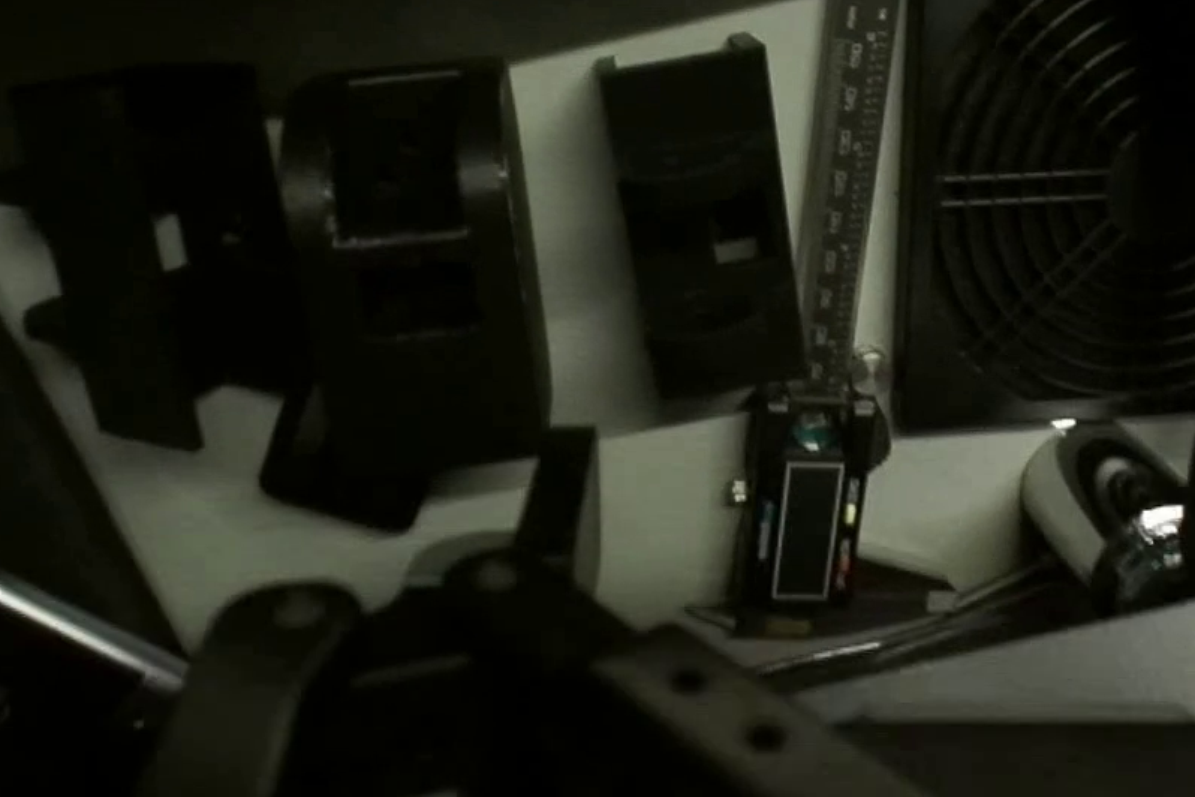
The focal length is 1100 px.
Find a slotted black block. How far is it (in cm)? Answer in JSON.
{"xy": [707, 232], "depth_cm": 23.9}
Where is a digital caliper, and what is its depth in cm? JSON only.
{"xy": [807, 531], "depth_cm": 28.6}
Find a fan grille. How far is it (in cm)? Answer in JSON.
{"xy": [1043, 204], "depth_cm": 26.7}
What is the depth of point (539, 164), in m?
0.262
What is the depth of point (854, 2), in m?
0.251
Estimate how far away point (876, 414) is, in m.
0.282
